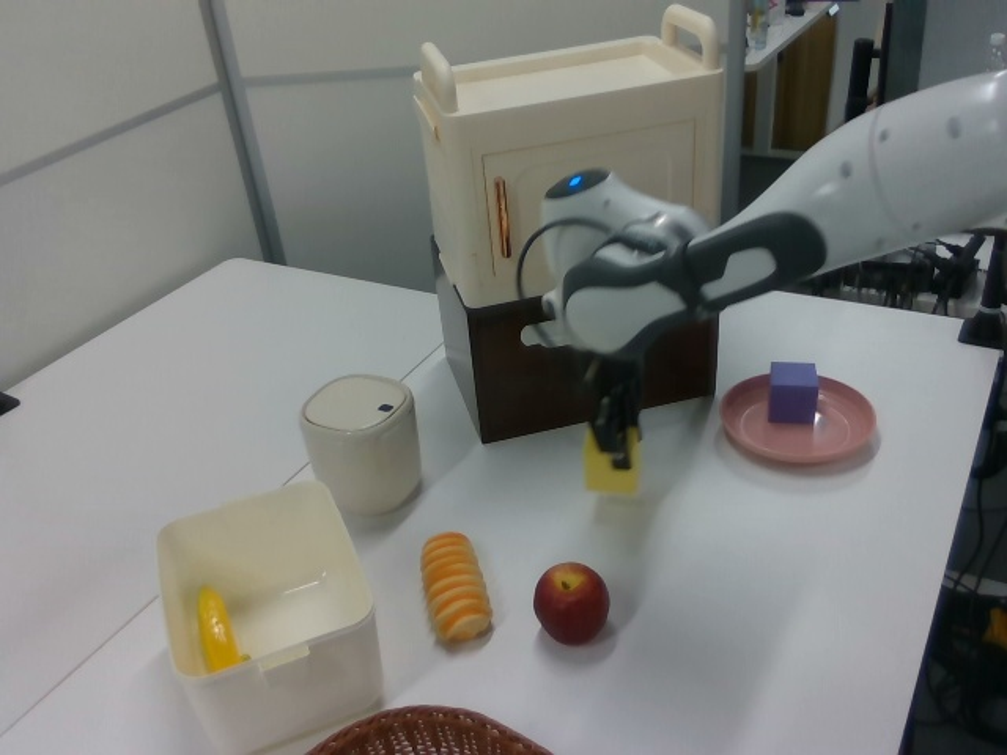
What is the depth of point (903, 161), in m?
0.682
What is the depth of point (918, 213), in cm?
69.4
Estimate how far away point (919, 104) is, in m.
0.683
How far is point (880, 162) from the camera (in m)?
0.695
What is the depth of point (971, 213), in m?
0.680
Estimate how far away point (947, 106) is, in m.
0.664
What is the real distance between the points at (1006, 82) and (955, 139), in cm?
4.7
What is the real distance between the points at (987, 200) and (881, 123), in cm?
9.3
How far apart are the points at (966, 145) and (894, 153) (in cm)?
5.0
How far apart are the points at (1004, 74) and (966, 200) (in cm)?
8.6
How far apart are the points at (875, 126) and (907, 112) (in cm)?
2.4
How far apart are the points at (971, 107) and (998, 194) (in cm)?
6.2
